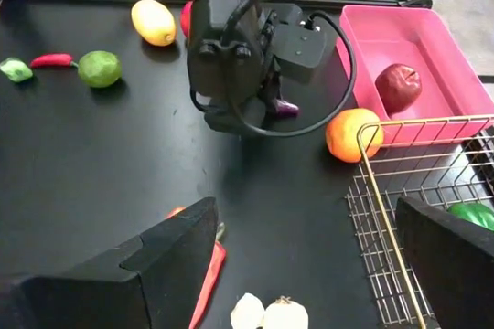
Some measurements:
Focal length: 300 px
* **the dark red apple at 399,85 width estimate:** 5.8 cm
* **the long glossy red pepper at 51,59 range from camera:** 41.3 cm
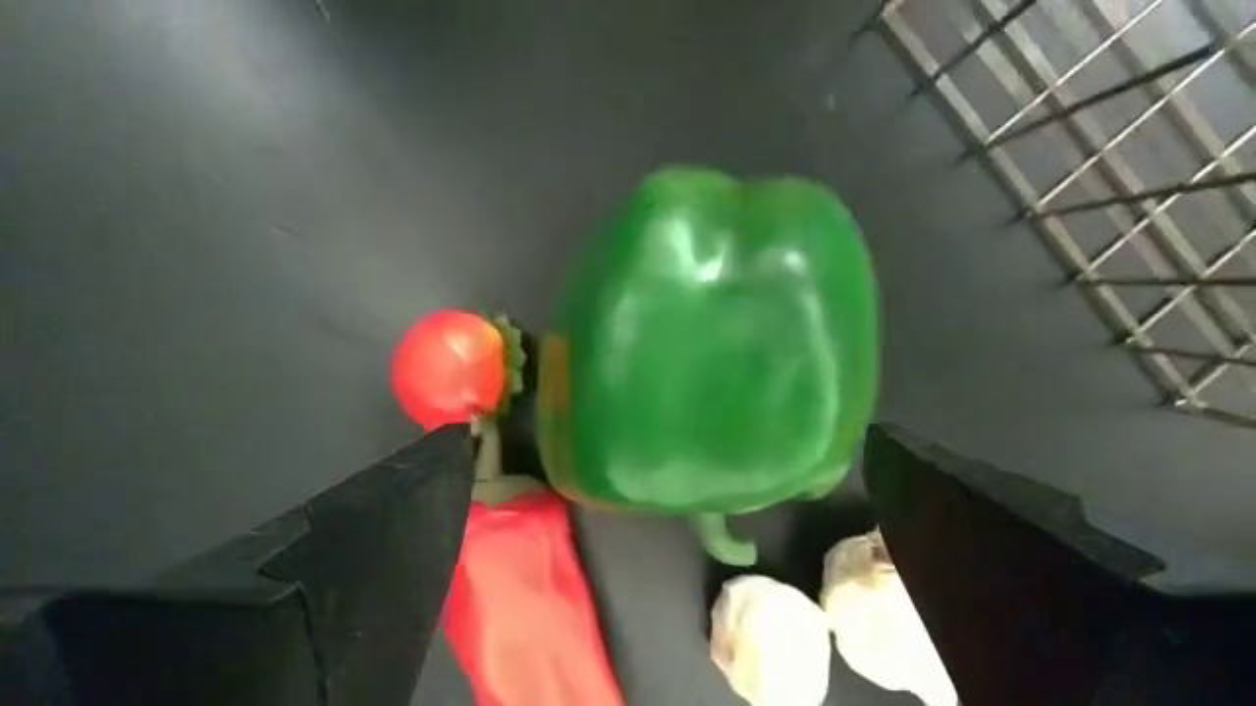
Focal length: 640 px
* **the green pepper width estimate:** 6.9 cm
* **the green pepper range from camera:** 12.0 cm
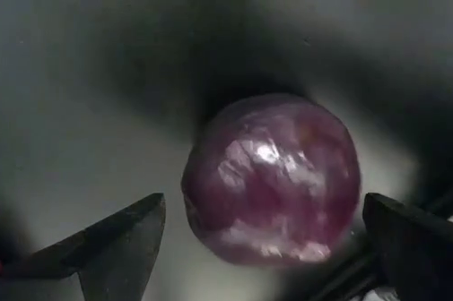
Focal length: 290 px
* **the onion width estimate:** 6.1 cm
* **the onion range from camera:** 9.1 cm
